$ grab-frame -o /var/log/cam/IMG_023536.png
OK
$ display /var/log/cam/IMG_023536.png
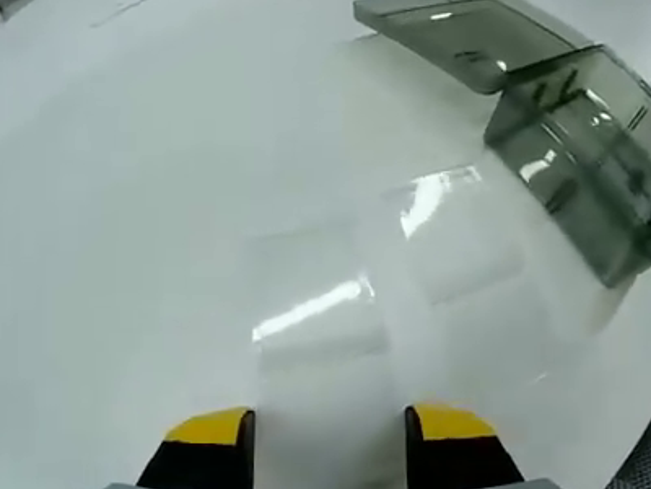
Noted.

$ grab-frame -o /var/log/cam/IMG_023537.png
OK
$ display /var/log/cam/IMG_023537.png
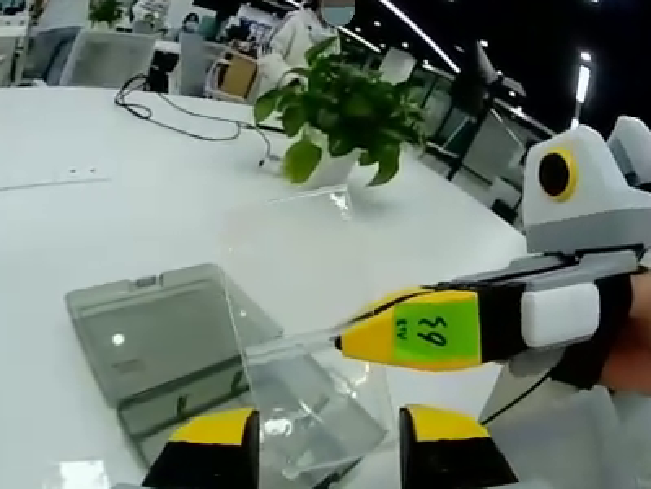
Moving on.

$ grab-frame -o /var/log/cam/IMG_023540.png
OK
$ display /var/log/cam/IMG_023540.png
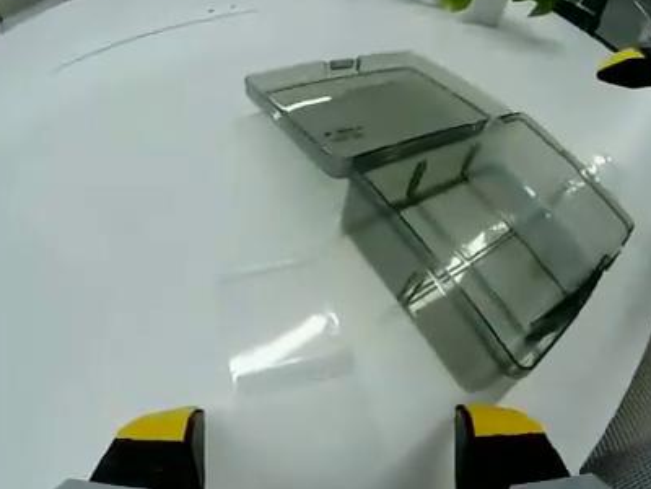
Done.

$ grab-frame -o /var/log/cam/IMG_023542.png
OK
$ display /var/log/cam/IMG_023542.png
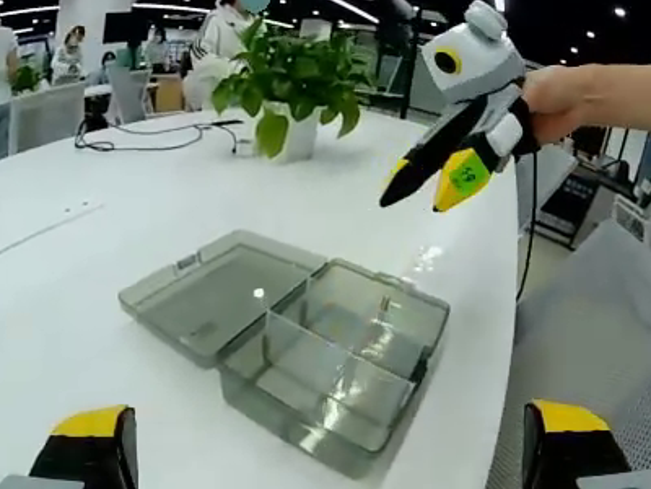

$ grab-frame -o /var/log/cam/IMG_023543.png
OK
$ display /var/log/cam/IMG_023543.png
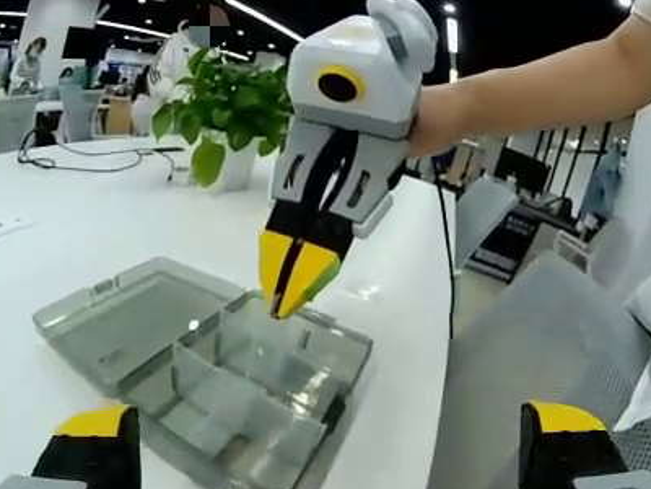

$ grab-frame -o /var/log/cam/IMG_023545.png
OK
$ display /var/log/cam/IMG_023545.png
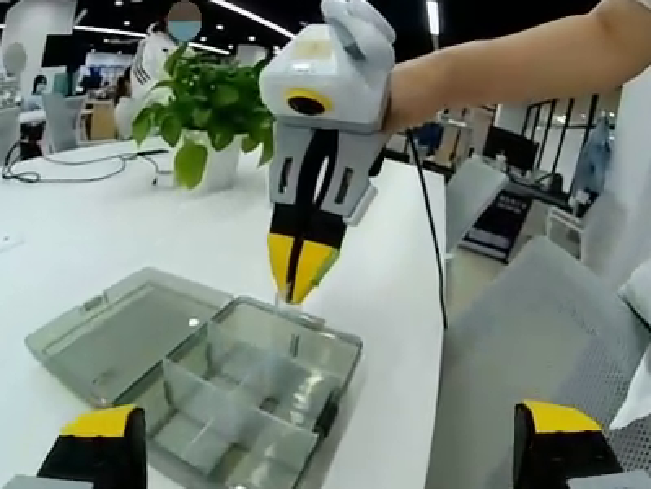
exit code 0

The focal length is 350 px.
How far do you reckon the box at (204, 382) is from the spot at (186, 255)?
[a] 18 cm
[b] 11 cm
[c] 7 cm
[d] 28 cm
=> d
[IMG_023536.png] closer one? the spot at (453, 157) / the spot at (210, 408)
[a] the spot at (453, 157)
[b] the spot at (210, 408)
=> b
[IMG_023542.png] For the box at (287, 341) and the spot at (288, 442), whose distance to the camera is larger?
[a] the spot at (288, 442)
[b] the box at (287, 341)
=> b
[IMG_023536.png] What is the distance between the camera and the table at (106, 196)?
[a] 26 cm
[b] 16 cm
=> b
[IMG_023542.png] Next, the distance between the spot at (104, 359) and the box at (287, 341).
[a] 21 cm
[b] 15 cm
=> b
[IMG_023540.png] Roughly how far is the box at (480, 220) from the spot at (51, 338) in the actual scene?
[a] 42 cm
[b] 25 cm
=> b
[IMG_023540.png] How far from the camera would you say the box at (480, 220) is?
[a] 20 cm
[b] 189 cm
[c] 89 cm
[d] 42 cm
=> a
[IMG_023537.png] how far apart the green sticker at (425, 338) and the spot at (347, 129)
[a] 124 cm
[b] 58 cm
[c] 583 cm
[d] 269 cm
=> b
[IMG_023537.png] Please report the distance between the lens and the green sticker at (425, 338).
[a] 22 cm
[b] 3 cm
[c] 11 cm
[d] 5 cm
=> c
